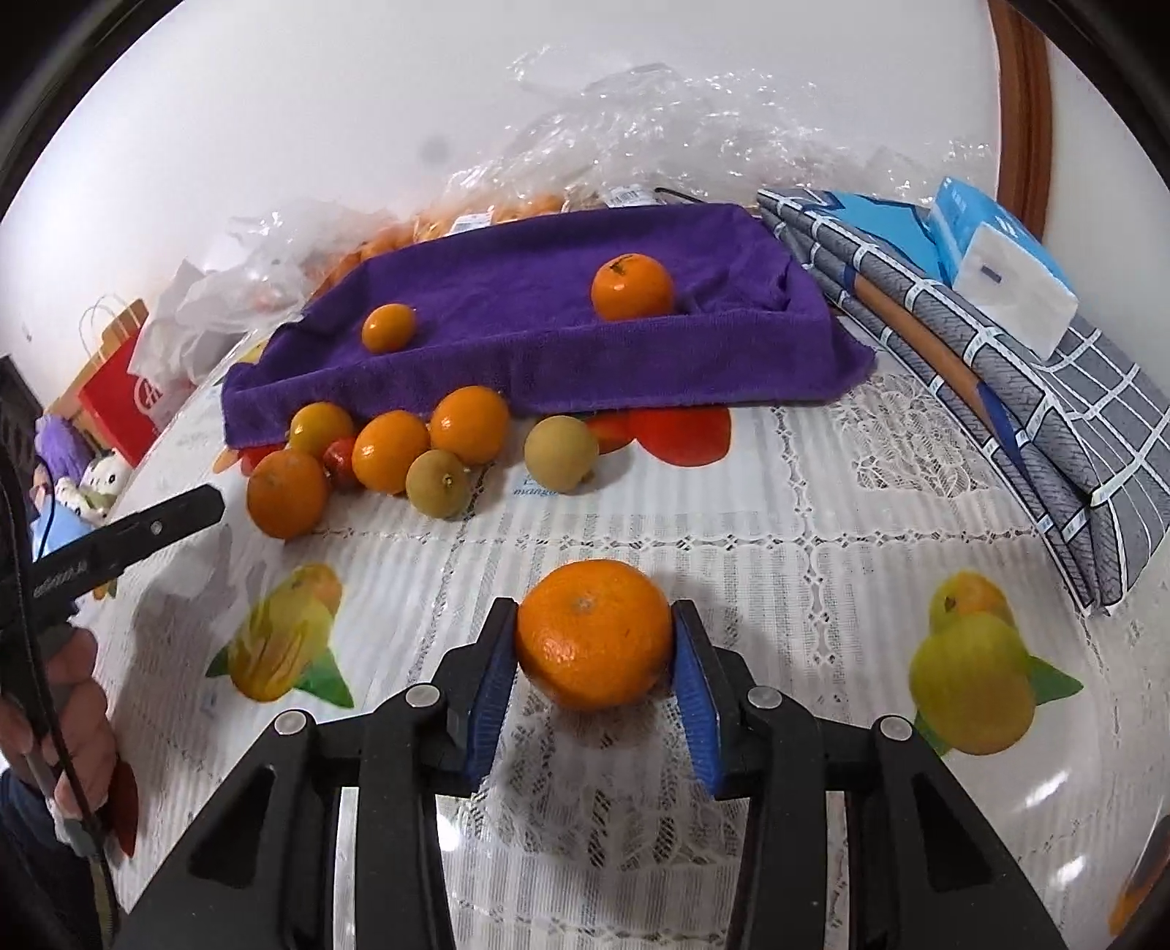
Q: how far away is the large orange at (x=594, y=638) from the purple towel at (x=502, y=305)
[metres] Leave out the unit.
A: 0.245
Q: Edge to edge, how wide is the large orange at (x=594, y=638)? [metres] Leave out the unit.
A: 0.037
